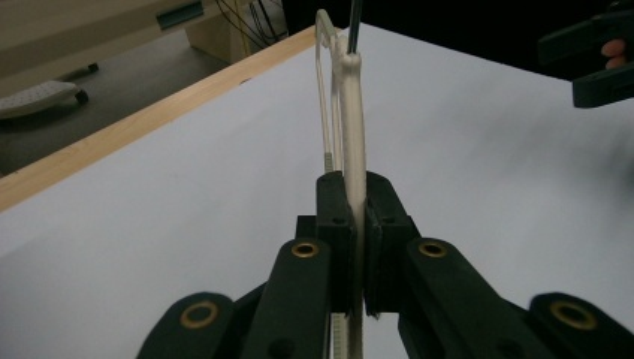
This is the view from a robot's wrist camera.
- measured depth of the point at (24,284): 27 cm
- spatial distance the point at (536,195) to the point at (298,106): 29 cm
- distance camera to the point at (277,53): 58 cm
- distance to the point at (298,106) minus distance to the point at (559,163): 10 cm
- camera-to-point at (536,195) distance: 31 cm
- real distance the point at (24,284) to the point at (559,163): 51 cm
